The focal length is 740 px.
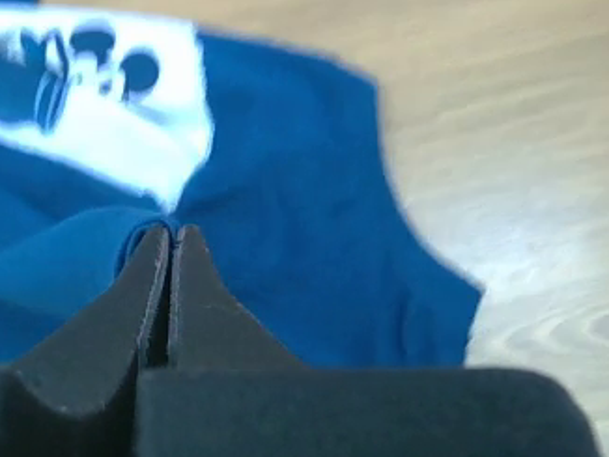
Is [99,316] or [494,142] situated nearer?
[99,316]

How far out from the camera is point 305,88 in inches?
16.11

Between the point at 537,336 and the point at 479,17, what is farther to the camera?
the point at 479,17

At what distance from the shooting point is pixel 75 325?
0.308 ft

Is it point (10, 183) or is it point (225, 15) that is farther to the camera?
point (225, 15)

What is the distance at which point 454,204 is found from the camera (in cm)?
41.1

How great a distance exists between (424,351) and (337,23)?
19.5cm

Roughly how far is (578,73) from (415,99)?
8.9 cm

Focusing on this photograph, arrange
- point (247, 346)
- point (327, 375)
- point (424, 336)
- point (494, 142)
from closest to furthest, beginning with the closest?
point (327, 375) → point (247, 346) → point (424, 336) → point (494, 142)

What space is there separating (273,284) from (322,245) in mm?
33

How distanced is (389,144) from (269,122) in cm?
7.0

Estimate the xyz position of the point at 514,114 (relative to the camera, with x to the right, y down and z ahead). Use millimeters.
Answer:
(115, -64, 420)

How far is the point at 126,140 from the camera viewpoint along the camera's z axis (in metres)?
0.388

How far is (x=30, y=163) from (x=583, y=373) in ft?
1.005

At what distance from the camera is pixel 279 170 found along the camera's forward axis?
394 millimetres

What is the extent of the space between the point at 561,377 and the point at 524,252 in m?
0.064

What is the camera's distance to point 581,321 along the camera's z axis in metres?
0.396

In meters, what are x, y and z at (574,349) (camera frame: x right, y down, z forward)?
(0.132, 0.059, 0.393)

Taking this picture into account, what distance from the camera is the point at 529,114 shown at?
419 mm

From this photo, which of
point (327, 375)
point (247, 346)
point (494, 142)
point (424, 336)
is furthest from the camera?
point (494, 142)

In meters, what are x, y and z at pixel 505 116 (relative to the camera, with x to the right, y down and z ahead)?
(0.110, -0.063, 0.420)

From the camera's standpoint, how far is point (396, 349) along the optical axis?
0.382 m

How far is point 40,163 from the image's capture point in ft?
1.280
